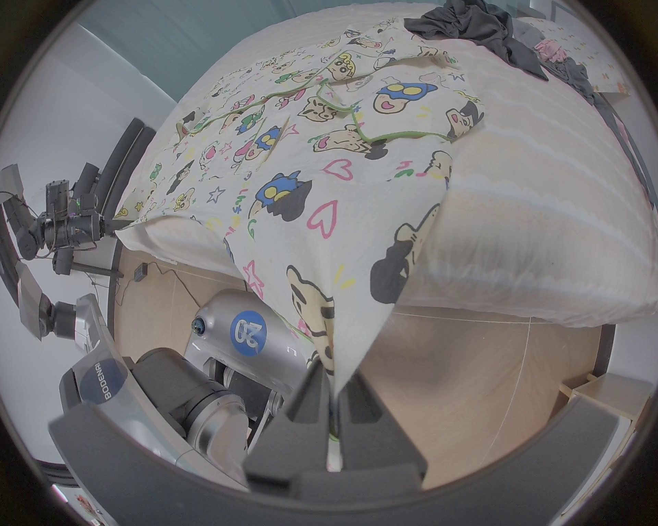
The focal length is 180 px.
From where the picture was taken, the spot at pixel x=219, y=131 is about 211 mm away.
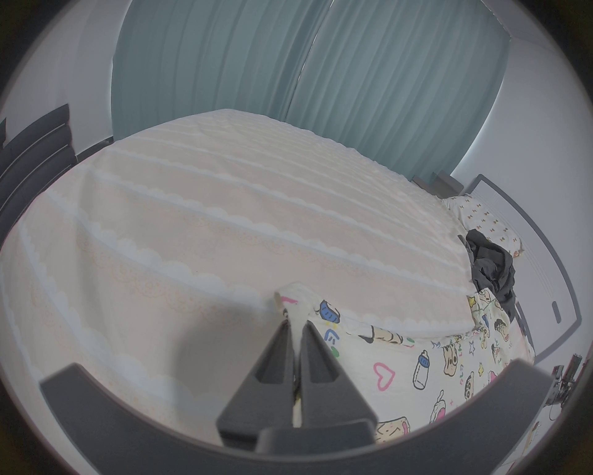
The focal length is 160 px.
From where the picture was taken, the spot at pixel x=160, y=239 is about 118 mm away.
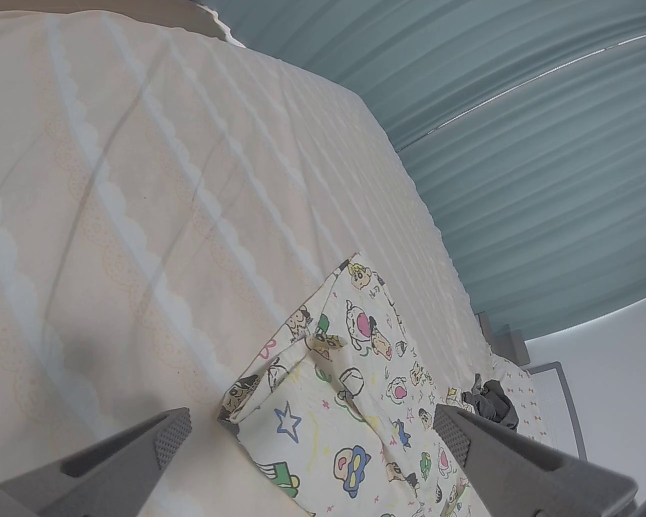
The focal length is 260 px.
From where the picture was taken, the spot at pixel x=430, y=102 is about 1237 mm away.
